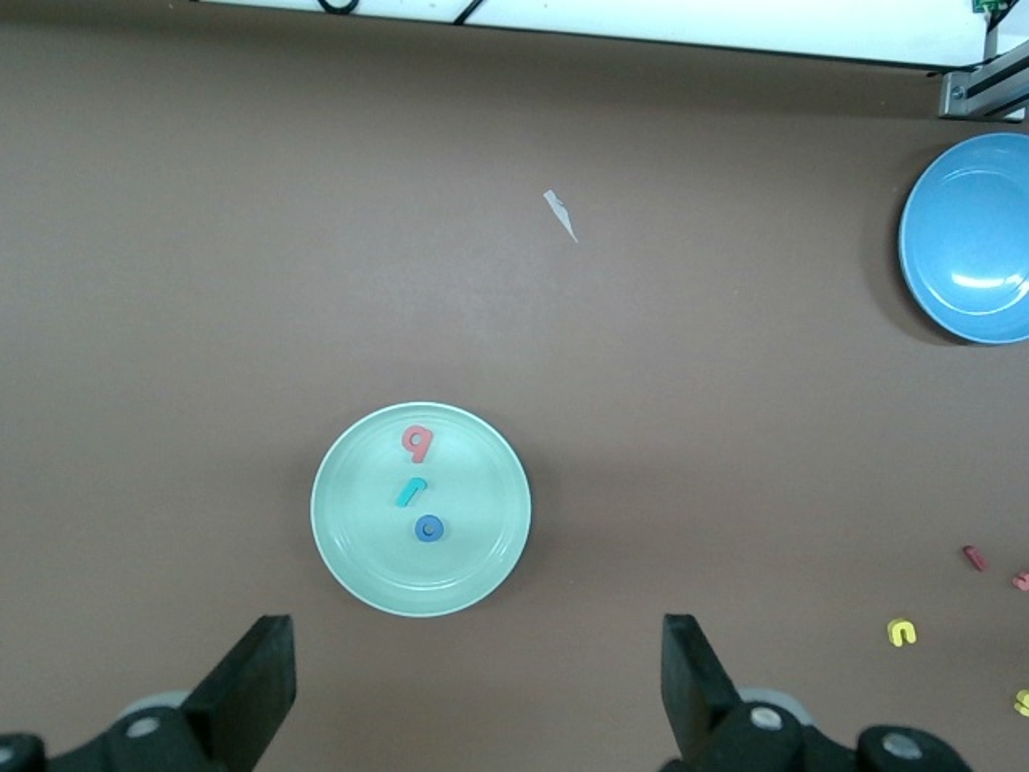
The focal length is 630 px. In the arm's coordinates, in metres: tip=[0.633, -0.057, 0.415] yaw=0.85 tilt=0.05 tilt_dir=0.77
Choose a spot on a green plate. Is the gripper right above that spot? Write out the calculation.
Green plate: pixel (420, 497)
Going straight down, the gripper lands at: (485, 422)
Error right in the image ≈ -0.062 m
Error up in the image ≈ -0.073 m
Image right, in the arm's axes = (cos(yaw), sin(yaw)) = (cos(0.85), sin(0.85)) = (0.660, 0.751)
Image up, in the arm's axes = (-sin(yaw), cos(yaw)) = (-0.751, 0.660)
Move = error right * image right + error up * image up = -0.062 * (0.660, 0.751) + (-0.073) * (-0.751, 0.660) = (0.014, -0.095) m
Target = tip + move = (0.633, -0.057) + (0.014, -0.095) = (0.647, -0.152) m
Distance to move = sqrt(0.014^2 + (-0.095)^2) = 0.096 m
Lined up (within 0.02 m)? 0.096 >= 0.02, so no
